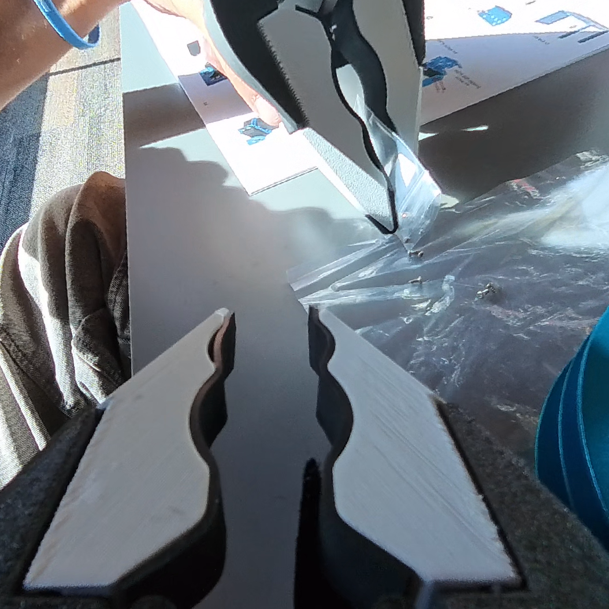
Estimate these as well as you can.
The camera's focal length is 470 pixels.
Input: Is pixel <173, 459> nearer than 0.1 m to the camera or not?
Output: Yes
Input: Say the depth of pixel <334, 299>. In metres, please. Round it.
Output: 0.22 m
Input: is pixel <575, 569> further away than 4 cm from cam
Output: Yes
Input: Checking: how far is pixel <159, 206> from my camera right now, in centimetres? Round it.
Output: 27 cm
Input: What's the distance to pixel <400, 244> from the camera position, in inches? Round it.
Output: 9 in
